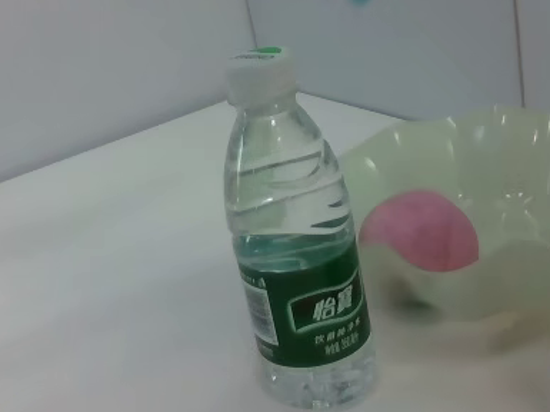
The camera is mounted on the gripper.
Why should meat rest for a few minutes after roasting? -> Resting lets the juices settle back through the meat, so it stays moist when cut.
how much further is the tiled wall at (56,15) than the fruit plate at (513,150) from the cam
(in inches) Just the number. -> 10.4
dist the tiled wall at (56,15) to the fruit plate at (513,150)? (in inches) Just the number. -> 19.1
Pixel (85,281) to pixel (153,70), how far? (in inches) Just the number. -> 14.4
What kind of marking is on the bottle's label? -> The label has large white Chinese characters inside an outlined frame, with smaller white text below.
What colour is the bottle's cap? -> White with some green on top
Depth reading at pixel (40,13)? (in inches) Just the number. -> 33.2
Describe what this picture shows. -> A clear plastic water bottle stands on a white surface beside a pale, wavy-edged bowl, with a rounded pink shape in front of the bowl.
